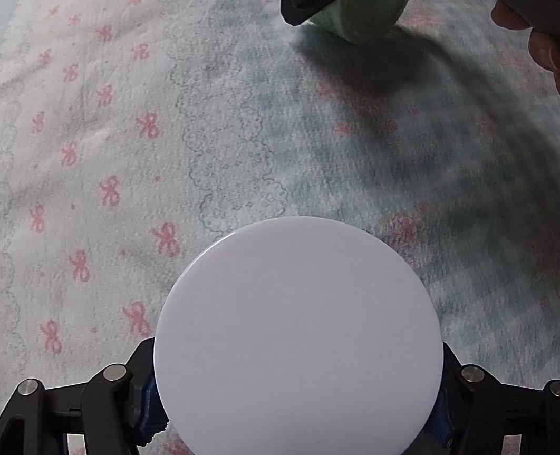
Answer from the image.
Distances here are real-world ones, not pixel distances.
est. distance pixel (244,50) to pixel (247,429) = 18cm
depth of pixel (244,50) = 17cm
depth at pixel (160,157) = 14cm
depth reading for pixel (247,429) = 6cm
pixel (148,141) depth value = 14cm
pixel (102,278) camera distance = 13cm
real distance pixel (102,278) to pixel (148,141) = 7cm
more distant of pixel (495,279) / pixel (413,336) = Pixel (495,279)
